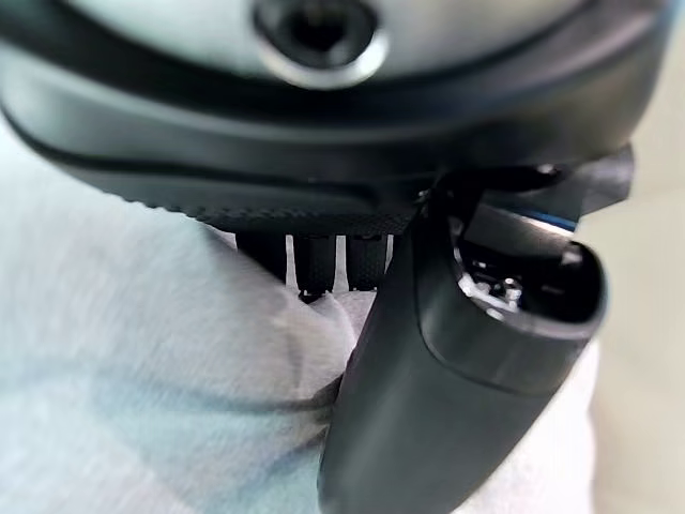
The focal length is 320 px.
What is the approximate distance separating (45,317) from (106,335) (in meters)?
0.02

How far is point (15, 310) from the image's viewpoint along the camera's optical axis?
0.369ft

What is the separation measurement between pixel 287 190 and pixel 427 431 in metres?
0.06

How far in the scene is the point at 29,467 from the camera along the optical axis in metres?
0.10

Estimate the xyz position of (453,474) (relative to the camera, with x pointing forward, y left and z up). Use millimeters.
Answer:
(85, -25, -53)

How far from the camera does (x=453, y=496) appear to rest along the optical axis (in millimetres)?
91

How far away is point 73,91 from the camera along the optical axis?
0.149ft

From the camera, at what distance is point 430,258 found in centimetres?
6.6

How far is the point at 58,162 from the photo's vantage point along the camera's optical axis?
5.7 cm

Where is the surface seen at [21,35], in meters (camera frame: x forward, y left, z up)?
(0.040, 0.044, 0.030)

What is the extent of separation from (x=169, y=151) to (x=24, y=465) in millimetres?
118

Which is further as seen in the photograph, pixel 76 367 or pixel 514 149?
pixel 76 367

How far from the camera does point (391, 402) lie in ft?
0.26

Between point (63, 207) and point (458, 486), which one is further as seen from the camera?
point (63, 207)

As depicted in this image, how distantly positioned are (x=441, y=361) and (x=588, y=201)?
4.2 centimetres

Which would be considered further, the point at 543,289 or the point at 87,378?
the point at 87,378

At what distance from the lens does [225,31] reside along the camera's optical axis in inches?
1.68

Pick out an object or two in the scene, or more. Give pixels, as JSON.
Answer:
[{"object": "fabric", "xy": [139, 353]}]
